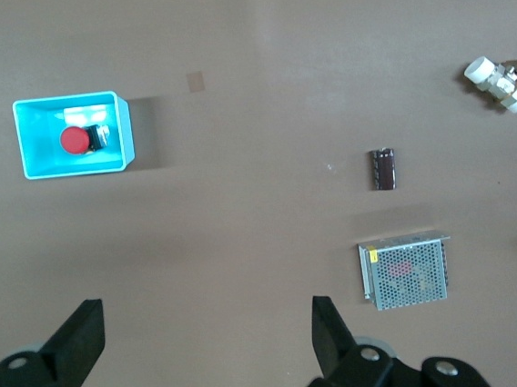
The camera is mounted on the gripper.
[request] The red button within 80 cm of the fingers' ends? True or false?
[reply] True
